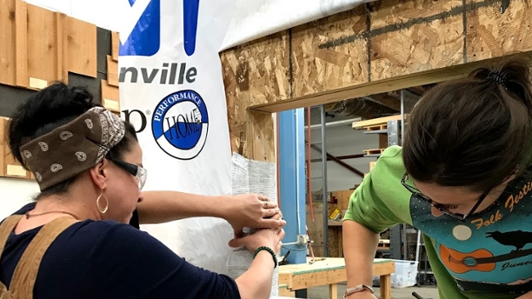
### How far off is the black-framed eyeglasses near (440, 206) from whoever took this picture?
about 46.0 inches

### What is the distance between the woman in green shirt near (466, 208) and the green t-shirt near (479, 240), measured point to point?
about 2.9 inches

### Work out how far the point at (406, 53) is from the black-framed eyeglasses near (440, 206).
about 10.9 inches

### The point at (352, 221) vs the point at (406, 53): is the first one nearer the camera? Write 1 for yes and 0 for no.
0

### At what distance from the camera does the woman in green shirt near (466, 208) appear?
about 45.3 inches

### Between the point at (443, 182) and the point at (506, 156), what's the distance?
about 4.1 inches

